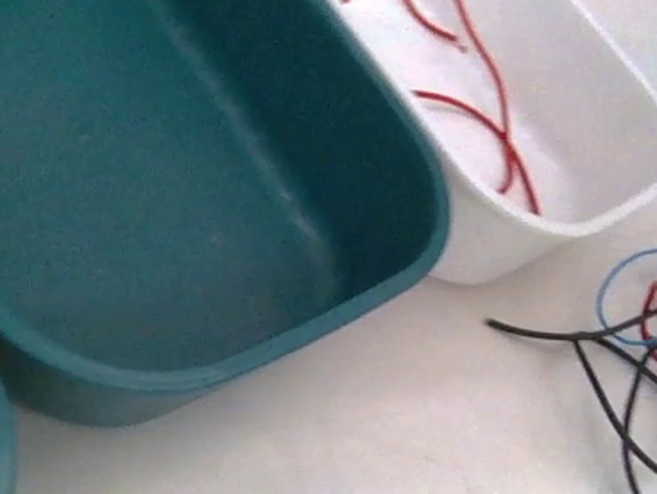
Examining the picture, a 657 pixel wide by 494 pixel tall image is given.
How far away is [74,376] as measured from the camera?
0.154m

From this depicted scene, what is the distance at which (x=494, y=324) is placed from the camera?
1.034 ft

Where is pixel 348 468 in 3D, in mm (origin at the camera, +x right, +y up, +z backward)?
(7, -78, -245)

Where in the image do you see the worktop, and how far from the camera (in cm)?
(303,491), 23.2 cm

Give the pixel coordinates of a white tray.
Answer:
[571,213]

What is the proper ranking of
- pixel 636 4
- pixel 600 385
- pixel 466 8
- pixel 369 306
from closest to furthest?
pixel 369 306
pixel 600 385
pixel 466 8
pixel 636 4

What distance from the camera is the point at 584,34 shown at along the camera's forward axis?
1.222 ft

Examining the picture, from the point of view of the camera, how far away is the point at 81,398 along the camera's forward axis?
0.169 metres

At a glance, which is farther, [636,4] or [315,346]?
[636,4]

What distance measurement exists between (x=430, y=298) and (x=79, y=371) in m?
0.184

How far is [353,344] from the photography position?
0.275 m

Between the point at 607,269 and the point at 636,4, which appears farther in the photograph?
the point at 636,4

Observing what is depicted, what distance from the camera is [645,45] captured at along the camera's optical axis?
0.550m

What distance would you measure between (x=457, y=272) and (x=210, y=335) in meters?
0.112

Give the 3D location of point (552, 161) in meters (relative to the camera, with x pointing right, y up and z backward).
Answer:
(0.120, 0.045, -0.393)

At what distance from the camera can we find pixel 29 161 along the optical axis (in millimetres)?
249

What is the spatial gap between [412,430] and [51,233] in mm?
151

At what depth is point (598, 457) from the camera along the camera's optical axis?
0.304 m

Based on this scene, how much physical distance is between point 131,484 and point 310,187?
138 millimetres
